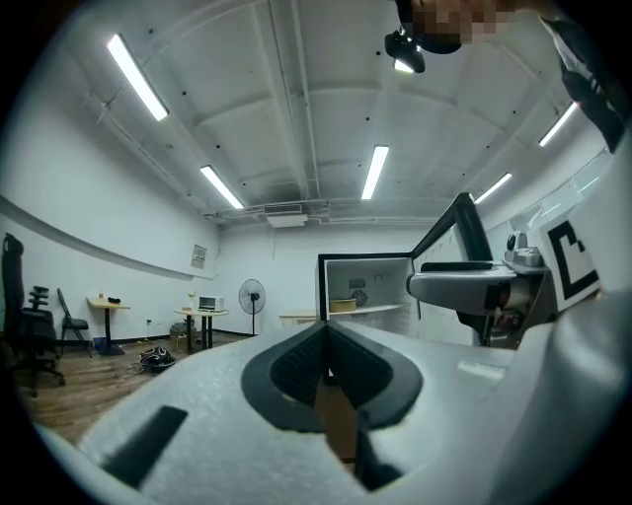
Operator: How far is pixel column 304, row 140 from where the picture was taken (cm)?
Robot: 221.8 centimetres
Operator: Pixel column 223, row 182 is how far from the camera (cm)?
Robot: 207.9 centimetres
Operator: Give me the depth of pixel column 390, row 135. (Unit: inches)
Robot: 83.4 inches
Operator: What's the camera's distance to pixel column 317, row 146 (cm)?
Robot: 238.3 centimetres
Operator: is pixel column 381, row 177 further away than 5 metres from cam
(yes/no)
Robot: no
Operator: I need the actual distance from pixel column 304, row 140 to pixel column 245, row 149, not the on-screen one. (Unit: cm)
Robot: 105.2 centimetres
